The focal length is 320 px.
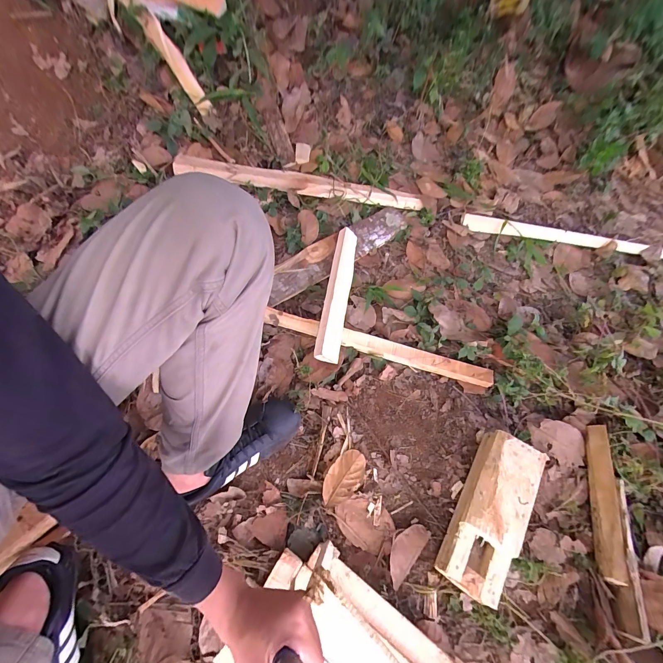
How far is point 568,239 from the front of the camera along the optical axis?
87.0 cm

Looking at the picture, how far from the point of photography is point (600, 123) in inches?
33.16

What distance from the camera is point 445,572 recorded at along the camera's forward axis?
0.523 meters

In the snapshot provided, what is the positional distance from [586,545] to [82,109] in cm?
138.1

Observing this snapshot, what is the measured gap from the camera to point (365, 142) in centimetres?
89.5

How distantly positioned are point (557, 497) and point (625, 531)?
0.098 meters

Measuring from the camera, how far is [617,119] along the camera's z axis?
854 mm

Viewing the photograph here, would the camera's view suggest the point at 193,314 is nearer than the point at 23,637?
Yes

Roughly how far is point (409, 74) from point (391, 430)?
3.372 feet

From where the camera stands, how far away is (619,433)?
64.6cm

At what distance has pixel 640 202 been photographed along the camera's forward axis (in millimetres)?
942

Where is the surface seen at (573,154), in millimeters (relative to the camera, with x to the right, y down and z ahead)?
(731, -534, 972)

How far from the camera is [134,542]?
317mm

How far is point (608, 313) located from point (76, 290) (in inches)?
40.49

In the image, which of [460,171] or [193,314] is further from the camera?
[460,171]

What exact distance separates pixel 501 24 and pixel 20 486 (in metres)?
1.279

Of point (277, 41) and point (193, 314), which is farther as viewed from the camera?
point (277, 41)

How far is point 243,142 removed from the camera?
847mm

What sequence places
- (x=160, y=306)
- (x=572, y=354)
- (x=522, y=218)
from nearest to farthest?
(x=160, y=306)
(x=572, y=354)
(x=522, y=218)

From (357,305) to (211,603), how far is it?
571 mm

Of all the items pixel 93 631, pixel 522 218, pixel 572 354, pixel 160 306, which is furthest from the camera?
pixel 522 218

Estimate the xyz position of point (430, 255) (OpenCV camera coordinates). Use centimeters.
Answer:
(25.7, -19.7, 83.7)

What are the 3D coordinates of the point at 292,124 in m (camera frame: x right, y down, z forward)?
(-0.110, -0.578, 0.900)
